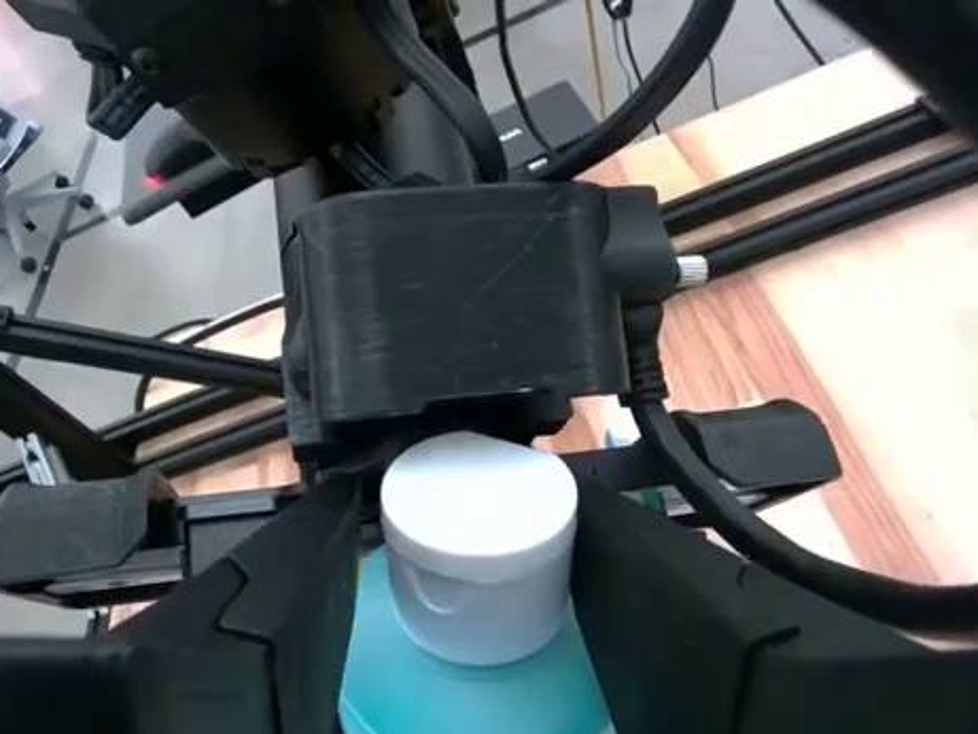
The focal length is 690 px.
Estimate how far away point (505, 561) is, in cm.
8.9
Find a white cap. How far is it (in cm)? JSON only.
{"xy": [472, 573], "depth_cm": 8.9}
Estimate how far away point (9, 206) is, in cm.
305.6
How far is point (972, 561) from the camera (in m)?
0.33
